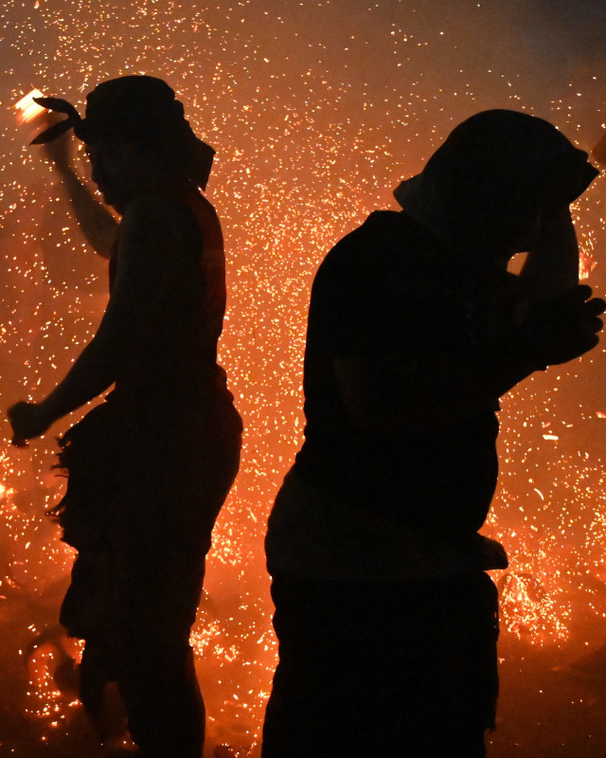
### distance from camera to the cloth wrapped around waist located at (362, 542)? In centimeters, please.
197.6 centimeters.

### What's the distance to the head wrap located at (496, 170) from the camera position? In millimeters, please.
Close to 1941 millimeters.

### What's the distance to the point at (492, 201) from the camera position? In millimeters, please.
That's 1945 millimeters.

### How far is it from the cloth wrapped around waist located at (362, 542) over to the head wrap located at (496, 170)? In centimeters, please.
About 65.2 centimeters, straight-line.

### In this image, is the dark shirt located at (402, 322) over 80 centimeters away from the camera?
Yes

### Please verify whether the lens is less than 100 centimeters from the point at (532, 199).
No

